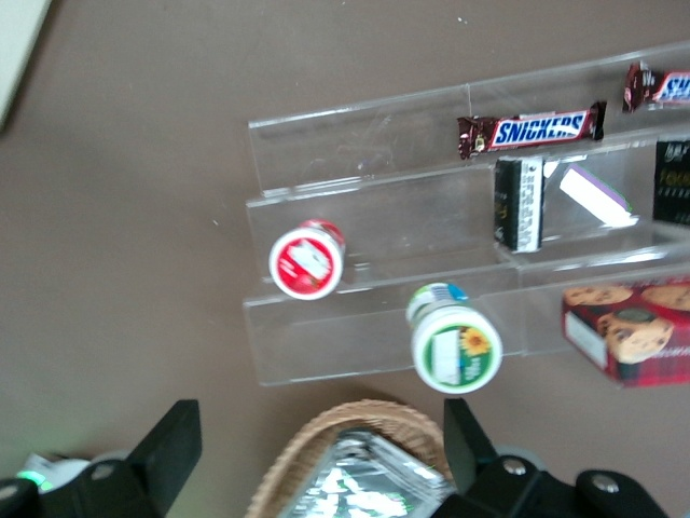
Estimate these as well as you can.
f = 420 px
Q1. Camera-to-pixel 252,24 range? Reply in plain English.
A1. Close to 44.1 cm.

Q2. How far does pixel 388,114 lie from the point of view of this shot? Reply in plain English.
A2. About 45.3 cm from the camera.

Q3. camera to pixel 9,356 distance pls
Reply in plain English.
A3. Looks like 53.7 cm.

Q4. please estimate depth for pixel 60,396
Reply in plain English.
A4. Approximately 54.6 cm.

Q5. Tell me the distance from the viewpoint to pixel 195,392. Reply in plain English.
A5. Roughly 53.6 cm.

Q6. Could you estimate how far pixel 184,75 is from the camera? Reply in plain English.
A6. About 45.5 cm.

